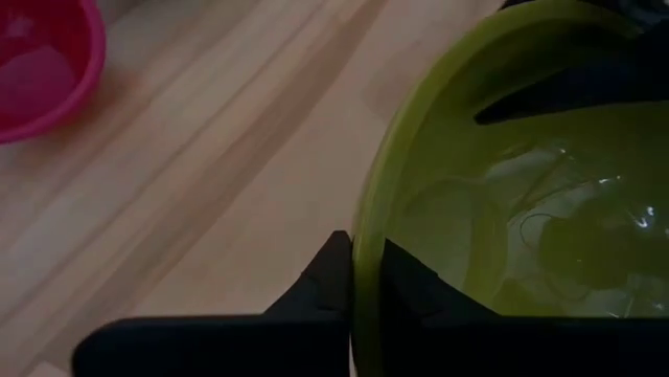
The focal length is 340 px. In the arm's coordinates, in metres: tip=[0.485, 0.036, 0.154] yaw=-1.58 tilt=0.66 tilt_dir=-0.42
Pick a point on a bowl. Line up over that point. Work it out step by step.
Bowl: pixel (444, 225)
Where the gripper would land: (293, 266)
Gap right in the picture ≈ 0.041 m
Gap up in the picture ≈ 0.012 m
Picture right, in the arm's axes = (cos(yaw), sin(yaw)) = (cos(-1.58), sin(-1.58)) = (-0.009, -1.000)
Picture up, in the arm's axes = (-sin(yaw), cos(yaw)) = (1.000, -0.009)
Move = gap right × picture right + gap up × picture up = 0.041 × (-0.009, -1.000) + 0.012 × (1.000, -0.009) = (0.012, -0.041) m
New position = tip + move = (0.485, 0.036) + (0.012, -0.041) = (0.497, -0.005) m
Length of the move = √(0.012² + (-0.041)²) = 0.043 m
Already lined up (within 0.02 m)? 0.043 ≥ 0.02, so no
